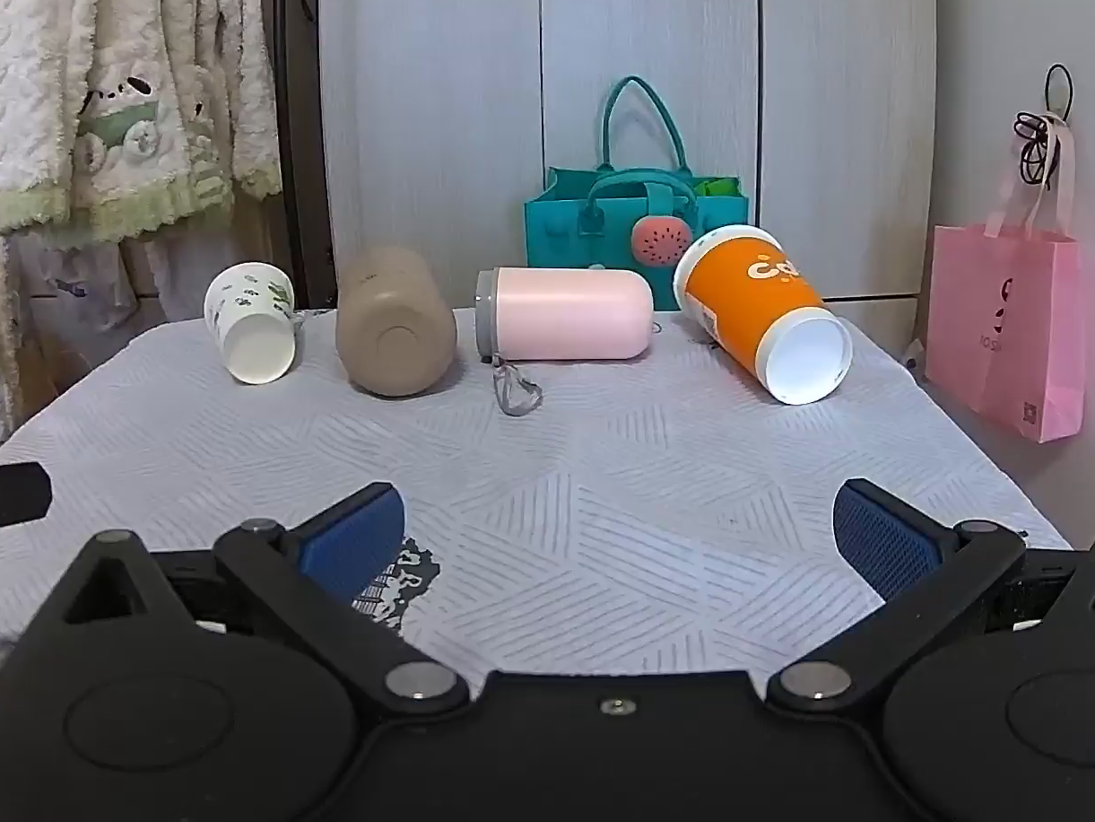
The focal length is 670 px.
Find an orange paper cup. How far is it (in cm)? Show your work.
Pixel: (734, 279)
Endpoints: (728, 353), (801, 277)
Size in pixels = √((801 − 728)² + (353 − 277)²) = 105 px
True size ≈ 6.6 cm
Depth = focal length × true size / size in pixels = 670 × 6.6 / 105 = 42.1 cm
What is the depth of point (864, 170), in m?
1.076
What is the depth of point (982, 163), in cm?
96.1
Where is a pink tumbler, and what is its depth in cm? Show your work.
Pixel: (529, 311)
Endpoints: (475, 314), (652, 314)
Size in pixels = 652 − 475 = 177 px
True size ≈ 11.2 cm
Depth = focal length × true size / size in pixels = 670 × 11.2 / 177 = 42.4 cm
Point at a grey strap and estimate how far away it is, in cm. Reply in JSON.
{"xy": [504, 372], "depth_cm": 41.8}
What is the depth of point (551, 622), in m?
0.223
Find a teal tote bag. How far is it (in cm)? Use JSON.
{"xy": [579, 222], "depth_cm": 84.6}
